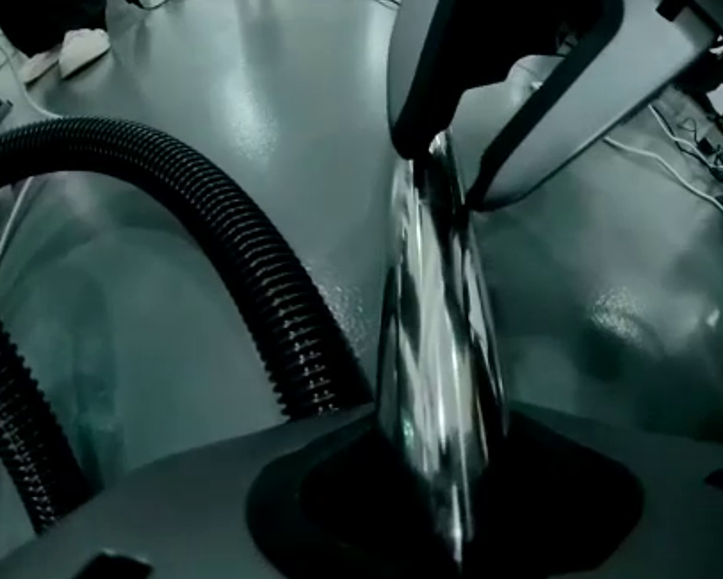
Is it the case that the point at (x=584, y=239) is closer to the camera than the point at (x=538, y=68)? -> yes
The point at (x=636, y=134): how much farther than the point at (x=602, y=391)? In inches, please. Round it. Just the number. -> 6
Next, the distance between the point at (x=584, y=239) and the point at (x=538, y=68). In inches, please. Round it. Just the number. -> 18
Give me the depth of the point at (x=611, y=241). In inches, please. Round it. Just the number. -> 7
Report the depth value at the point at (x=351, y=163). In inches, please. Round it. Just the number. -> 9
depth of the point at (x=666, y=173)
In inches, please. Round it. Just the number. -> 10
